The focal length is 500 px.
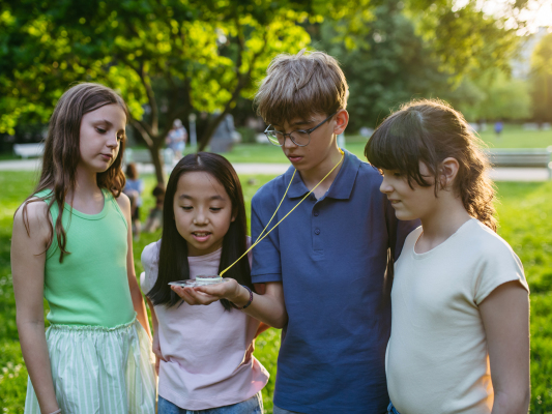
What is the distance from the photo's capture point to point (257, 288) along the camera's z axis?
6.66ft

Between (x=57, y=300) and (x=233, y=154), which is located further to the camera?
(x=233, y=154)

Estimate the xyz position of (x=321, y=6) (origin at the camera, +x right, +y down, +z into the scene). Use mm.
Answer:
(567, -2497, 6302)

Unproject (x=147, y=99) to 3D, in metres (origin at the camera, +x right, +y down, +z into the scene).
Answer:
(-2.32, -1.94, 9.05)

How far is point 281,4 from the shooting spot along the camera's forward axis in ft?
20.7

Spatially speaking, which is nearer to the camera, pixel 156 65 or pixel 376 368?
pixel 376 368

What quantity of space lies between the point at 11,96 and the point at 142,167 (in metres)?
12.0

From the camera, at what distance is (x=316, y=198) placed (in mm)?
1915

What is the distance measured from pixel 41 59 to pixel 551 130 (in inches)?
1923

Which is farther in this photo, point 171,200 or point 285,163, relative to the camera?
point 285,163

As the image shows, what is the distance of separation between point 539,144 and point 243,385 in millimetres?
30968

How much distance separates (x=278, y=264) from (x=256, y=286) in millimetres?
159

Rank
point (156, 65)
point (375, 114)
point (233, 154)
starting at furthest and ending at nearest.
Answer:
1. point (375, 114)
2. point (233, 154)
3. point (156, 65)

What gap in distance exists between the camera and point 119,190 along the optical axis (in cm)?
221

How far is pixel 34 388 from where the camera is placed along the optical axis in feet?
6.00

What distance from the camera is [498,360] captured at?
1.48 m

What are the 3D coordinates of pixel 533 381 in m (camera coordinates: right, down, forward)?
(1.73, 1.17, 3.43)

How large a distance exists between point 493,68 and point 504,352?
5.88 m

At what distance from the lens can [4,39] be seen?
6281mm

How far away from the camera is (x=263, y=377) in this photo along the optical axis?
6.98 ft

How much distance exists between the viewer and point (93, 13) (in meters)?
5.82

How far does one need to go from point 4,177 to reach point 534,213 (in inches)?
717

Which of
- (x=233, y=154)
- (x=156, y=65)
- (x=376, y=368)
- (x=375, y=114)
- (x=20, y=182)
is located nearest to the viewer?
(x=376, y=368)
